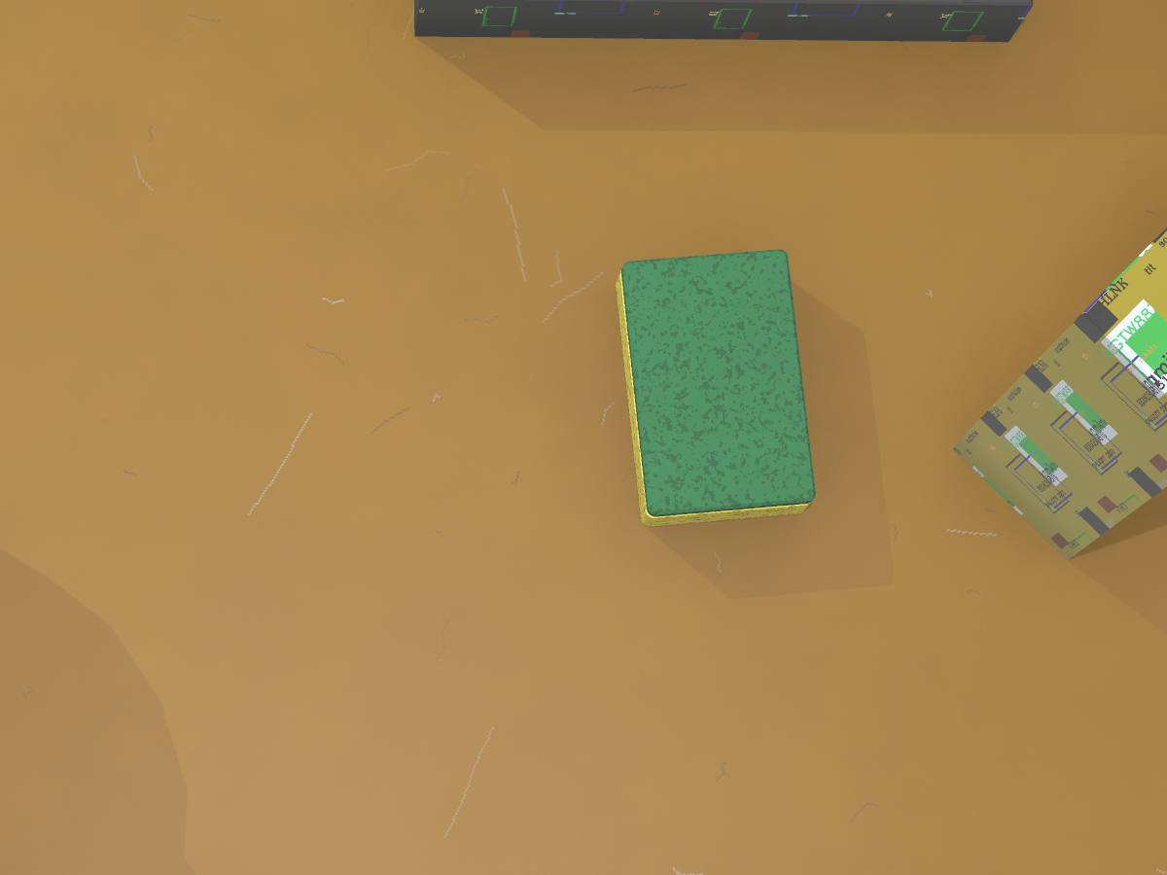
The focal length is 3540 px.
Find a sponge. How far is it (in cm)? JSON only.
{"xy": [715, 387], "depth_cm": 122.9}
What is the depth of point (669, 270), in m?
1.236
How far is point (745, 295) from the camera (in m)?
1.237
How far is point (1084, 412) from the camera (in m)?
1.123
